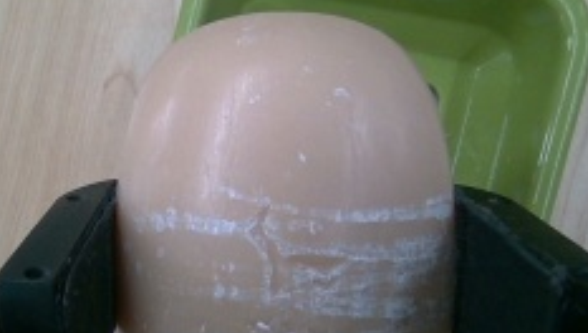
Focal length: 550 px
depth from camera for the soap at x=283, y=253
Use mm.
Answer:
I'd say 74 millimetres.
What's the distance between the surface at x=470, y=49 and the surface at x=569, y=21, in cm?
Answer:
The distance is about 2.3 centimetres.
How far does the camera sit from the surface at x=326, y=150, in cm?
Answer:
Somewhere near 7.5 centimetres.
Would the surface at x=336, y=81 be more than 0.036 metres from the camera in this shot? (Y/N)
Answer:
Y
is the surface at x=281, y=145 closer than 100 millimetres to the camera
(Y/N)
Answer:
Y
